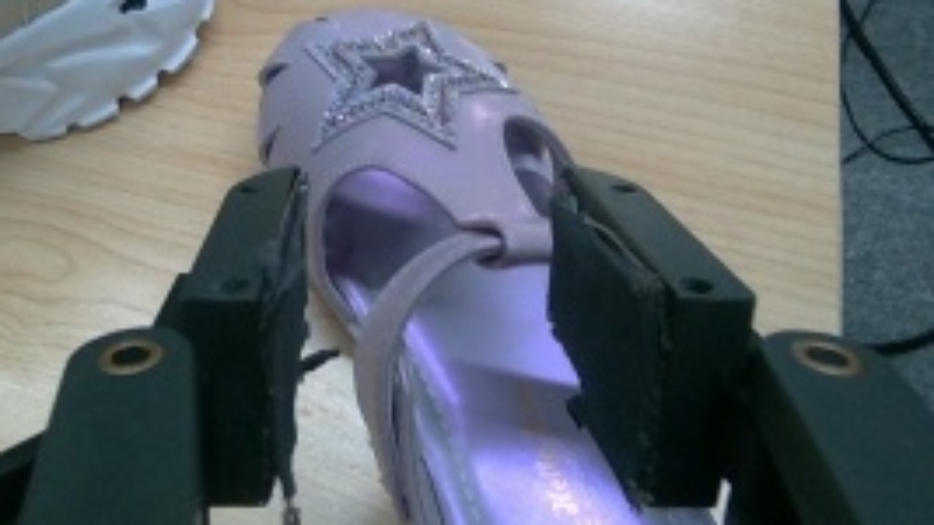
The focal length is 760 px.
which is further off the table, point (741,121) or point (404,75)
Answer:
point (404,75)
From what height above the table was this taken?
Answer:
17.4cm
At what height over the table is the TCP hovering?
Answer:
7.9cm
